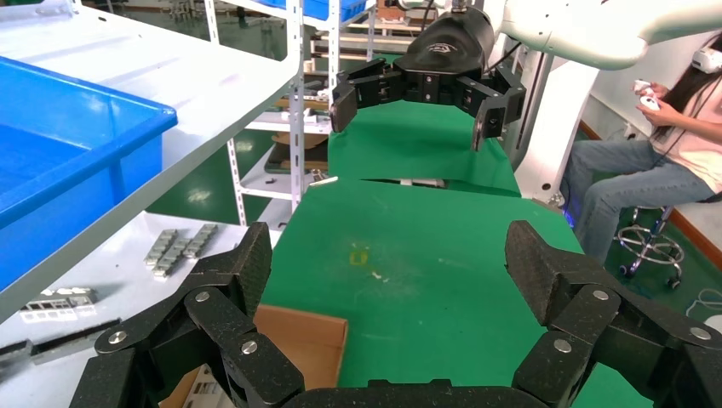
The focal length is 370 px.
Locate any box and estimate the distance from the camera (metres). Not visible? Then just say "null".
x=311, y=343, 0.53m

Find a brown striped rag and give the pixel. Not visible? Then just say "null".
null

